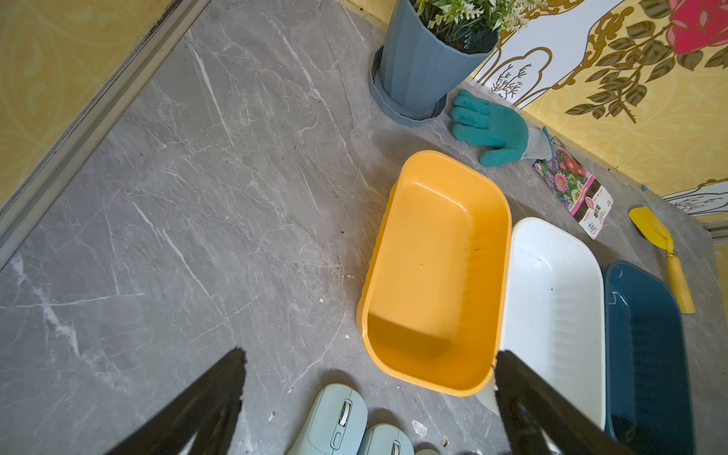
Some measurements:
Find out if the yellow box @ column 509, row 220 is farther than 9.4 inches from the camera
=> Yes
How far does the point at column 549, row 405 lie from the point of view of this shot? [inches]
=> Somewhere near 2.7 inches.
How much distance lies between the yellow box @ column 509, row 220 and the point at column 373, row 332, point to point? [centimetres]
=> Roughly 21.7 centimetres in a straight line.
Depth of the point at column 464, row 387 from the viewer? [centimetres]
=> 26.1 centimetres, roughly.
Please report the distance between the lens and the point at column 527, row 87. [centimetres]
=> Around 47.9 centimetres.
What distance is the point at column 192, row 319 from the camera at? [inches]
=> Depth: 10.1 inches.
